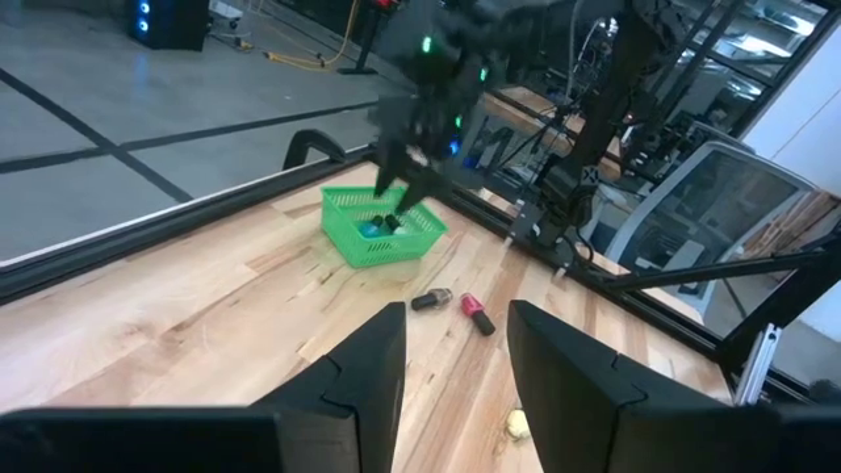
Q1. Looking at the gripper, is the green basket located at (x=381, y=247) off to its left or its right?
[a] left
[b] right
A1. a

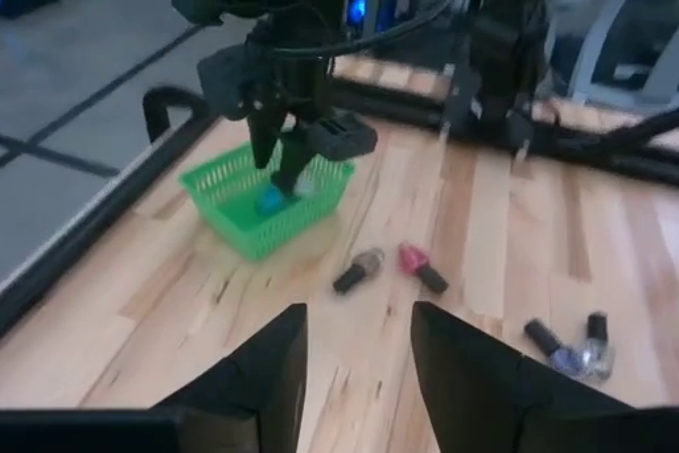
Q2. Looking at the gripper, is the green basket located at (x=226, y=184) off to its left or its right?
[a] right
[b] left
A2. b

